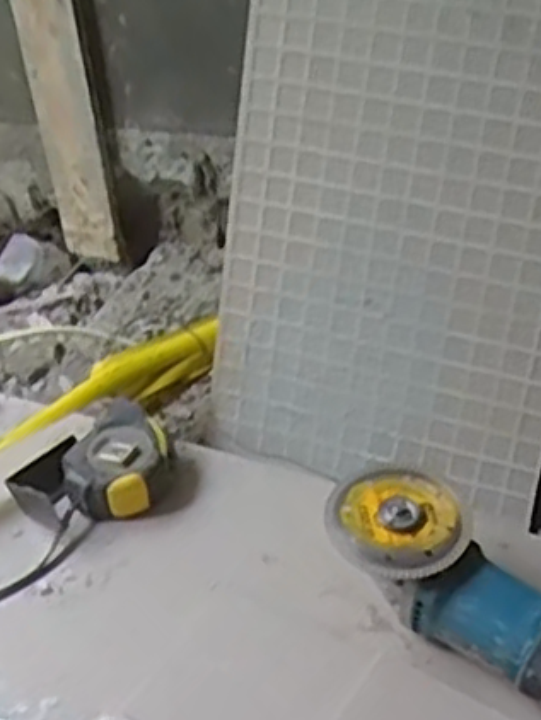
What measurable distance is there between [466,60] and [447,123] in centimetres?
4.7

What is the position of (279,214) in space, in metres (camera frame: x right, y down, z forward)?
(0.008, -0.118, 0.819)

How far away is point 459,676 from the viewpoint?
0.645m

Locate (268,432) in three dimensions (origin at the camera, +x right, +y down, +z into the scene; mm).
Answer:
(-1, 64, 869)

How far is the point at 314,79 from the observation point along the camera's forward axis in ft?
2.574

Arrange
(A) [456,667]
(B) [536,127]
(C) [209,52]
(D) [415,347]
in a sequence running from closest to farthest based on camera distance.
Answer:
(A) [456,667] → (B) [536,127] → (D) [415,347] → (C) [209,52]

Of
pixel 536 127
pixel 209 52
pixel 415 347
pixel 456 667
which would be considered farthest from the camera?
pixel 209 52

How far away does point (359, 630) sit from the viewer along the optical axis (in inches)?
27.17

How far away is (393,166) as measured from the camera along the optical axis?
0.777 m

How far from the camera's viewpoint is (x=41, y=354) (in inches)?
39.60

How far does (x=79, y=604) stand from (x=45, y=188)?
0.554 m

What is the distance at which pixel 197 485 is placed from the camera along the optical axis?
812mm

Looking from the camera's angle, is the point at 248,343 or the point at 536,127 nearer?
the point at 536,127

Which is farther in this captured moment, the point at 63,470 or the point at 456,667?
the point at 63,470

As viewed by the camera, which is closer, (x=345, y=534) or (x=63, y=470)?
(x=345, y=534)

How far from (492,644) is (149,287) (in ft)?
1.956

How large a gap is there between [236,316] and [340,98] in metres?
0.199

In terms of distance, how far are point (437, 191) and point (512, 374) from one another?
6.07 inches

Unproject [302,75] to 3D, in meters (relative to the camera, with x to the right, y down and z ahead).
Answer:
(0.027, -0.220, 0.787)

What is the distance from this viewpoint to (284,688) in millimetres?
659

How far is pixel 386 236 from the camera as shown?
793 mm

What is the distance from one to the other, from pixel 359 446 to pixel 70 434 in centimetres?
24.1

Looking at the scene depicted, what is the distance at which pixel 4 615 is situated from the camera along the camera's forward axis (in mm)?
733
